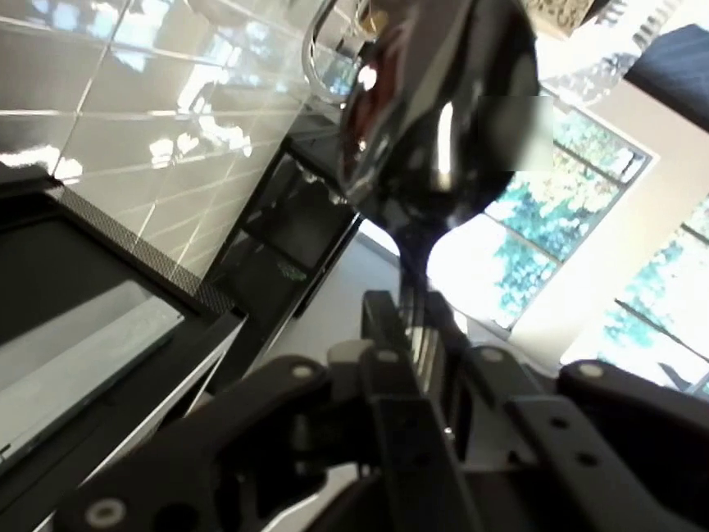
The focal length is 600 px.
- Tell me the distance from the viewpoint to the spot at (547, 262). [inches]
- 199.9 in
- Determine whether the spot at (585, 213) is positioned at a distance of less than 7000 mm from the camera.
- yes
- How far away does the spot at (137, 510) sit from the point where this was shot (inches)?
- 3.2 in
